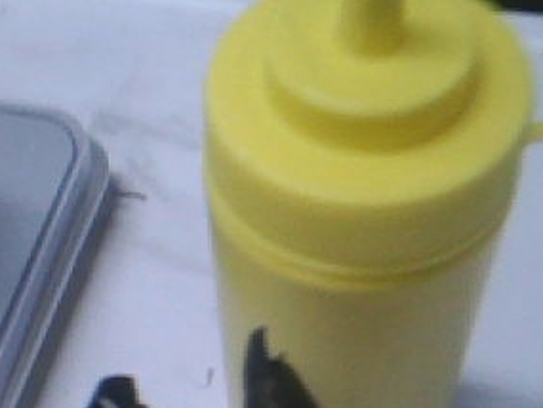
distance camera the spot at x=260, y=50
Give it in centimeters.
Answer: 17.8 centimeters from the camera.
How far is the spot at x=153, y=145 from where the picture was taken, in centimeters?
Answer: It's about 38.5 centimeters away.
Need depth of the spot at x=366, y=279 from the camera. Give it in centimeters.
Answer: I'd say 15.8 centimeters.
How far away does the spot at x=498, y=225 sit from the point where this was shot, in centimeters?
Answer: The depth is 17.4 centimeters.
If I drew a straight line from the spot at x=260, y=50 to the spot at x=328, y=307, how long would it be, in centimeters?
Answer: Just about 5.0 centimeters.
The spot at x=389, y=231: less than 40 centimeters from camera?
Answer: yes
